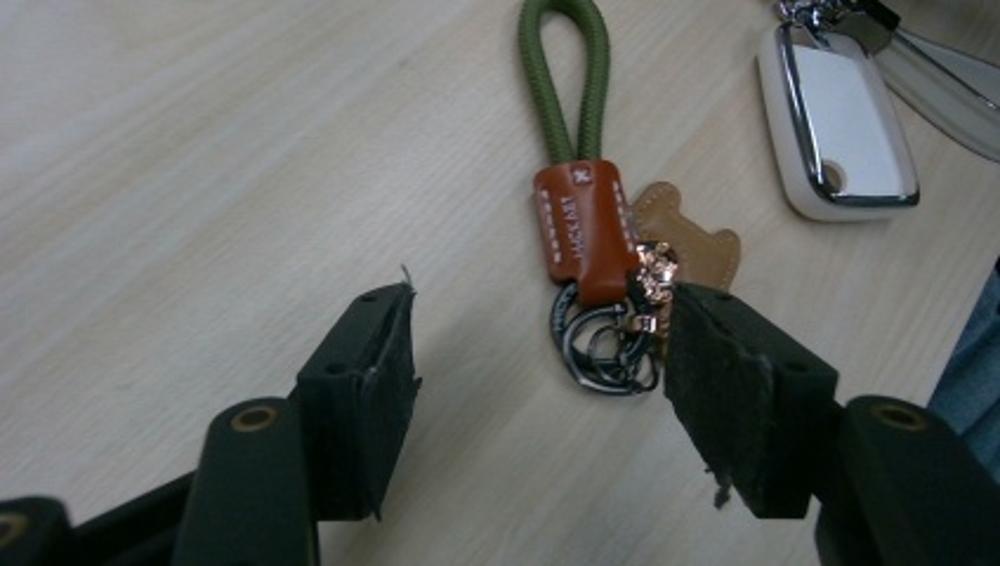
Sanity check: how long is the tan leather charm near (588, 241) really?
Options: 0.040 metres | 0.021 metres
0.040 metres
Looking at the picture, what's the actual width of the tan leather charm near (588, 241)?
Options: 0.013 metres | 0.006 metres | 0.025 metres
0.025 metres
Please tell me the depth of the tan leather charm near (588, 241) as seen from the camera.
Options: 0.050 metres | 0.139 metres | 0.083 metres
0.139 metres
